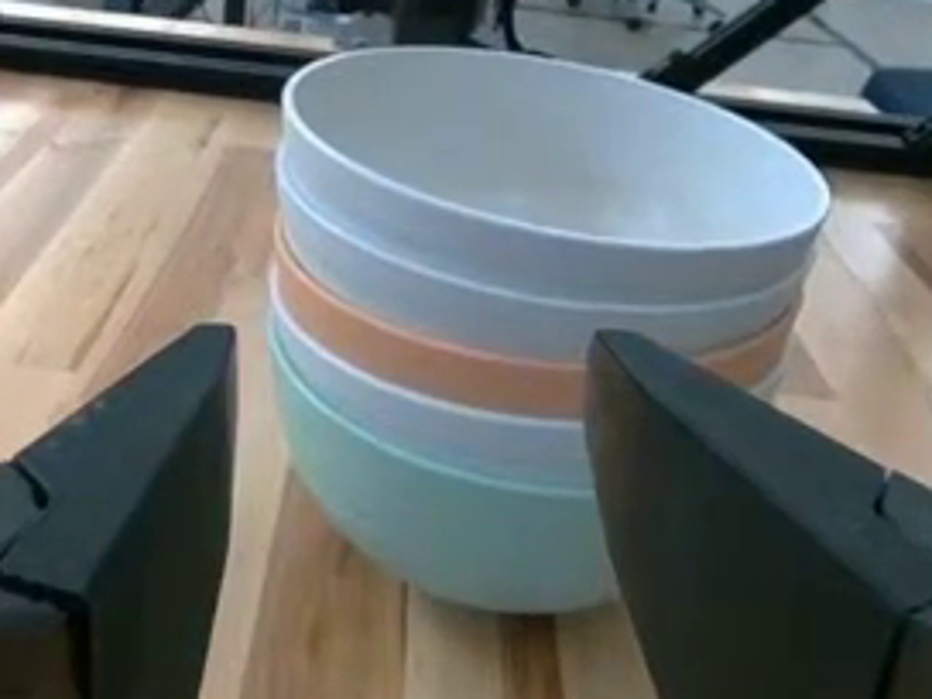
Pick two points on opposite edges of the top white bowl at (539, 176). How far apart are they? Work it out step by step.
Real size ≈ 13.0 cm
Edges: (286, 126), (816, 232)
Size in the image = √((816 - 286)² + (232 - 126)²) = 540 px
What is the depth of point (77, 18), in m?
0.857
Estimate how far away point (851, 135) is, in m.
0.758
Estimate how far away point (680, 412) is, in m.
0.084
